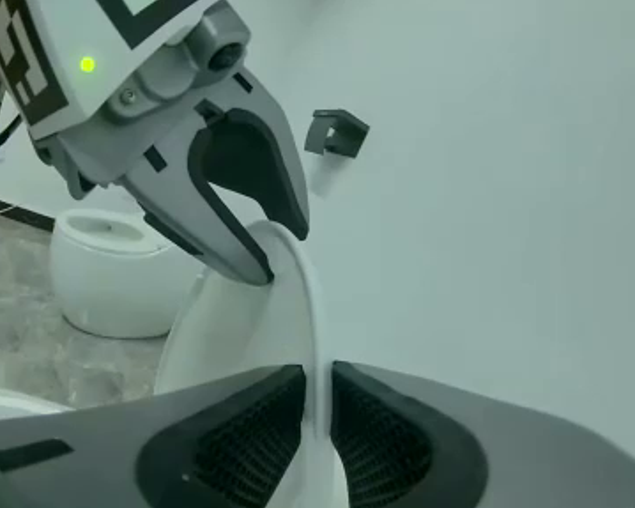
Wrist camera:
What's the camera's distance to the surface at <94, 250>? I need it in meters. 0.74 m.
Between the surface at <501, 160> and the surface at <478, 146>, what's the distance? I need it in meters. 0.06 m.
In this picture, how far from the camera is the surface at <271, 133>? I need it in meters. 0.15 m.
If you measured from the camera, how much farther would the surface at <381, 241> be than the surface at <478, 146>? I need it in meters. 0.15 m.
